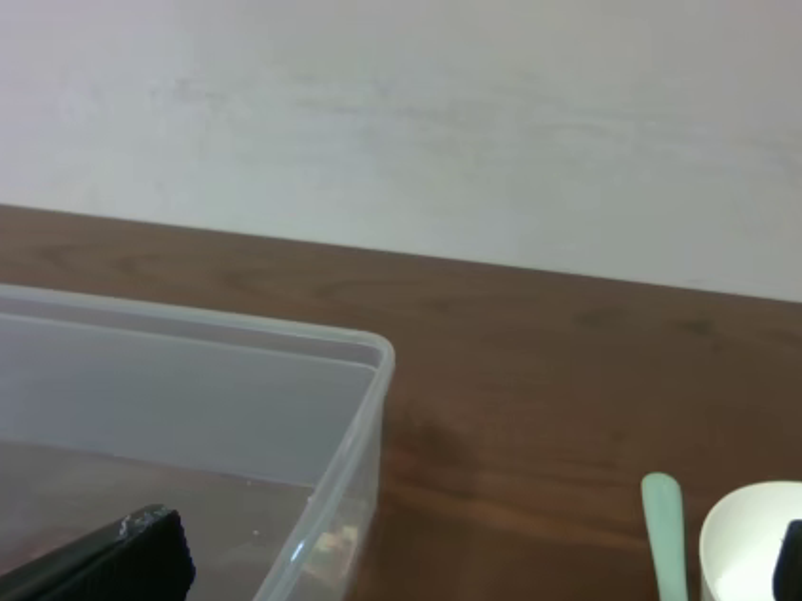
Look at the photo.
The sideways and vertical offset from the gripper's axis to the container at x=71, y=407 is 22.4 centimeters to the left and 10.4 centimeters down.
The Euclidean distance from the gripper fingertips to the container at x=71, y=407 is 33.0 centimeters.
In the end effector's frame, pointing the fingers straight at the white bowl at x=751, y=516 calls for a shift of 12.9 centimeters to the right and 12.3 centimeters down.
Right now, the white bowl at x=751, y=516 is 23.7 centimeters from the gripper tips.
